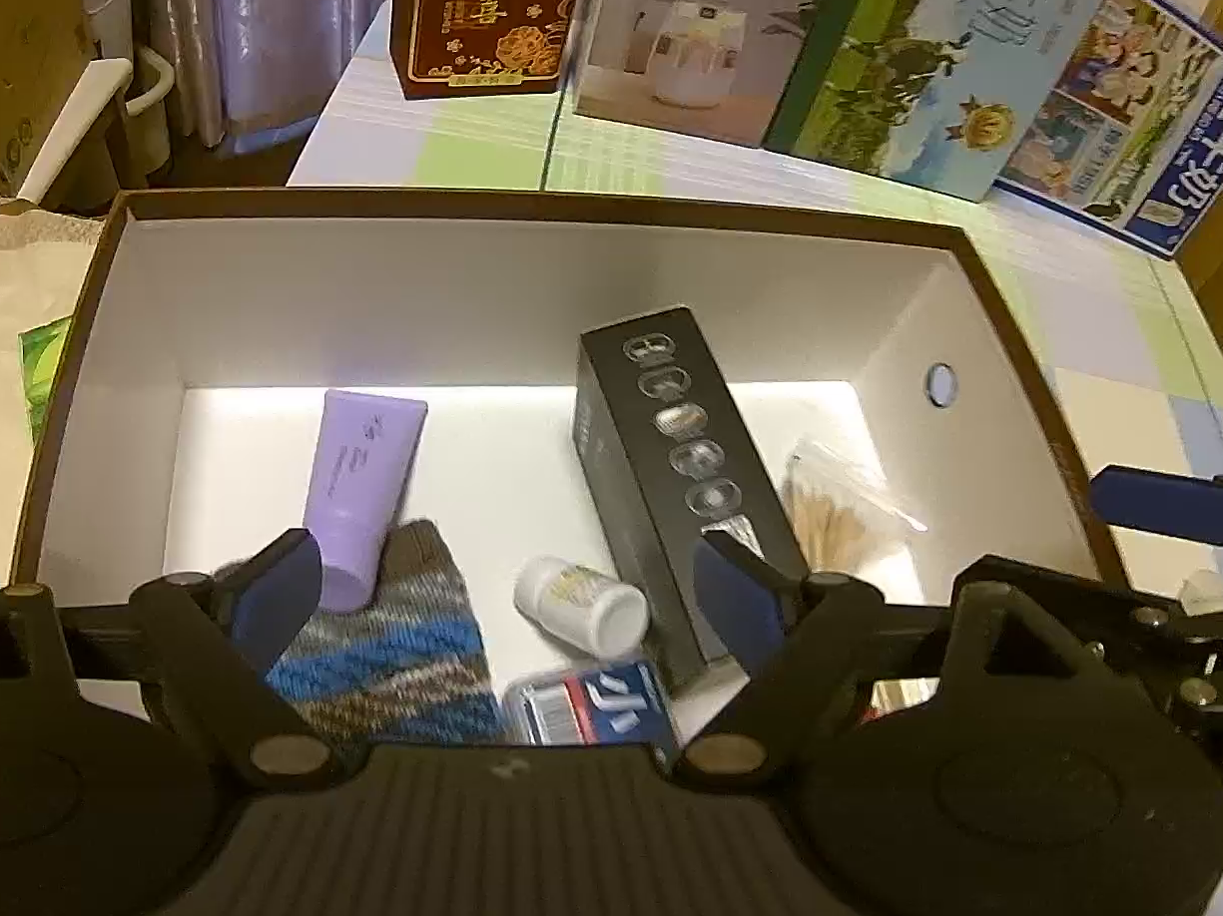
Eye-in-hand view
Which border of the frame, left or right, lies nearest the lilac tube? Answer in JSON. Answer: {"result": "left"}
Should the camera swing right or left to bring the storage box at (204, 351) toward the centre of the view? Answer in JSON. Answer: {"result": "left"}
